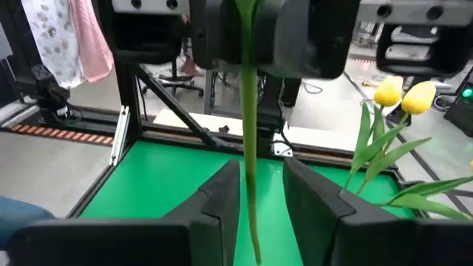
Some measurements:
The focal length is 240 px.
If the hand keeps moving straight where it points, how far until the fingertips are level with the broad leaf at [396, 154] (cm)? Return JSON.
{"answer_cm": 22.1}
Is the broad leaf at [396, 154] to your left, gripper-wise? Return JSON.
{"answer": false}
